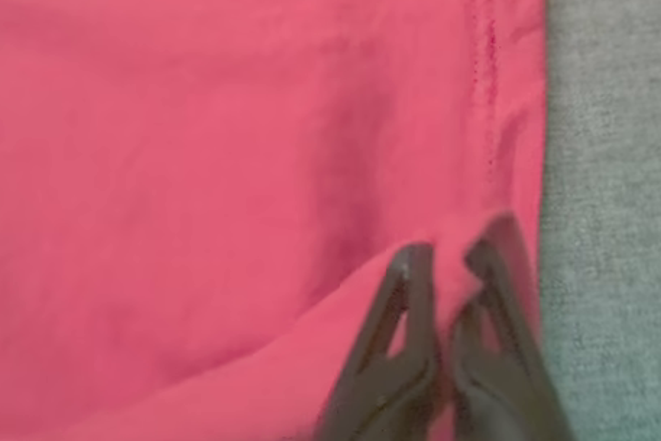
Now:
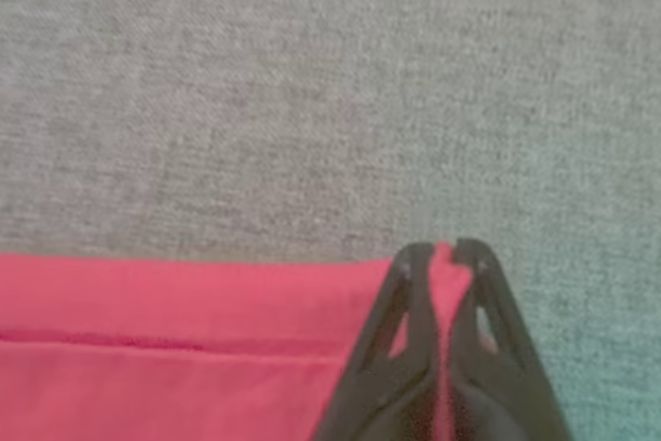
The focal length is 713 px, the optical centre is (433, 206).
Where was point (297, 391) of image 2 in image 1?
out of view
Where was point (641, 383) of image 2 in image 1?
out of view
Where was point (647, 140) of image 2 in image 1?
out of view
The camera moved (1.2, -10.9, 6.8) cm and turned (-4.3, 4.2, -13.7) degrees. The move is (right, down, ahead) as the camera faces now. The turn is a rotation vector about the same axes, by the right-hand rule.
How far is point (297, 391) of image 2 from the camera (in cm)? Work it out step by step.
Same point in image 1: out of view, so can't triangulate
Estimated depth ≈ 10.8 cm
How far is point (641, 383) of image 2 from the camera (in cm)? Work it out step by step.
Same point in image 1: out of view, so can't triangulate
Estimated depth ≈ 11.1 cm
